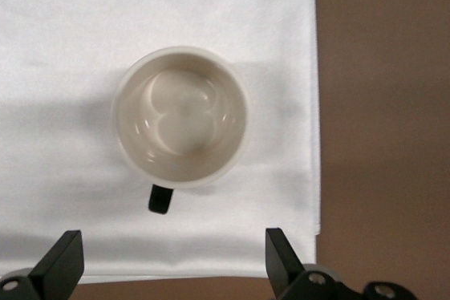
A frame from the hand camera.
To aim the arm at the cloth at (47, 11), jog it twelve centimetres left and fifteen centimetres up.
Looking down the gripper's axis, the fingertips are behind the black handle by eleven centimetres.
The sideways correction needed to align the end effector with the black handle is two centimetres left.
For the arm to point straight at the cup, its up/down shift in the gripper's own frame is five centimetres up.
The cloth has a depth from the camera of twenty-eight centimetres.
